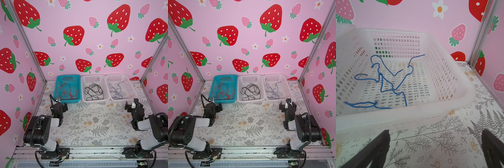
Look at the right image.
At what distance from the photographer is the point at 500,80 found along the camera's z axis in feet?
0.977

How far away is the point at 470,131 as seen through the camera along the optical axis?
0.191m

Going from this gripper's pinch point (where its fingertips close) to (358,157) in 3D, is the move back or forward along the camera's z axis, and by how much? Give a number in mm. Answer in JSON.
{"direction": "back", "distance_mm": 23}

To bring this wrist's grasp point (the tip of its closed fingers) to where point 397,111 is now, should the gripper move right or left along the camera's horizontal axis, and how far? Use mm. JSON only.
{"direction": "left", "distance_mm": 38}

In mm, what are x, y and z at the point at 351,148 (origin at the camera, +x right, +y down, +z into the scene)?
(-112, 101, 182)

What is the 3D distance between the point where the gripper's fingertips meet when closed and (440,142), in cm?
10.6

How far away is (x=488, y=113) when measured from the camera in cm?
22.1

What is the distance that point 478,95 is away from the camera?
10.61 inches

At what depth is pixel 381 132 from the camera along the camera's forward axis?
18.6cm

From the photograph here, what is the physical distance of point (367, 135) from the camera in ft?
0.616

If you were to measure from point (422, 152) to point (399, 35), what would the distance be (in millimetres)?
349

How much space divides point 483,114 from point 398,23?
16.81 inches

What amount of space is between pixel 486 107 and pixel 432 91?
155 millimetres

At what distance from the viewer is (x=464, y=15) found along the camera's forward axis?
1.182ft

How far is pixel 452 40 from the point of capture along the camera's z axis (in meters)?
0.419

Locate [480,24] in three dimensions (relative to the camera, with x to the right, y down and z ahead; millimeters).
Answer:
(265, -248, 372)

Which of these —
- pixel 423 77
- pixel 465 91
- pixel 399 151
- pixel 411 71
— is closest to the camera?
pixel 465 91

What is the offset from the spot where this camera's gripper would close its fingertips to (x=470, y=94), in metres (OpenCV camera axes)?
(0.057, -0.034, 0.031)

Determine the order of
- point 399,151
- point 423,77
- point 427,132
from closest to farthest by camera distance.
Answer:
point 399,151, point 427,132, point 423,77

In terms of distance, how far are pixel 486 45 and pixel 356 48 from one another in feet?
1.570

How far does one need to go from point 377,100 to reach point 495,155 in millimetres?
243

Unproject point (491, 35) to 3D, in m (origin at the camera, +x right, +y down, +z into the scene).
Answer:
(0.290, -0.186, 0.337)

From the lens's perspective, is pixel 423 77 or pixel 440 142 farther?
pixel 423 77

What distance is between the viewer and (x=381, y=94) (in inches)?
10.45

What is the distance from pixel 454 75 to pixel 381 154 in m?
0.145

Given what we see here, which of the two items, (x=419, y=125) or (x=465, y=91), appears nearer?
(x=465, y=91)

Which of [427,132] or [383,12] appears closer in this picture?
[427,132]
